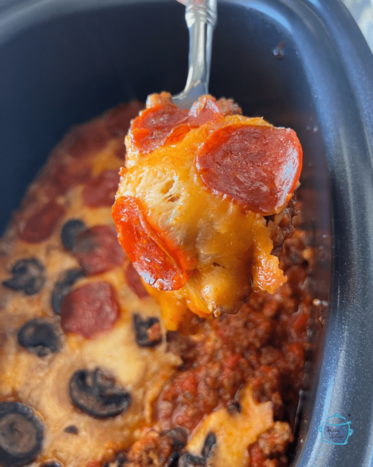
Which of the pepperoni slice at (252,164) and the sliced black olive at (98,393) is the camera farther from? Ranking the pepperoni slice at (252,164) and the sliced black olive at (98,393) by depth, the farther comes out as the sliced black olive.
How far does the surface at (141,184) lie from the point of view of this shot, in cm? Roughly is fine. The camera is separated from the surface at (141,184) by 17 centimetres.
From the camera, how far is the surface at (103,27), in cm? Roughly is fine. The range from the camera to the surface at (103,27) is 25 centimetres.
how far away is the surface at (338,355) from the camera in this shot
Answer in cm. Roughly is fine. The depth of the surface at (338,355) is 17 centimetres.
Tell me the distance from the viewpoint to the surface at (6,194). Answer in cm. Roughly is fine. From the lens, the surface at (6,194) is about 25 centimetres away.
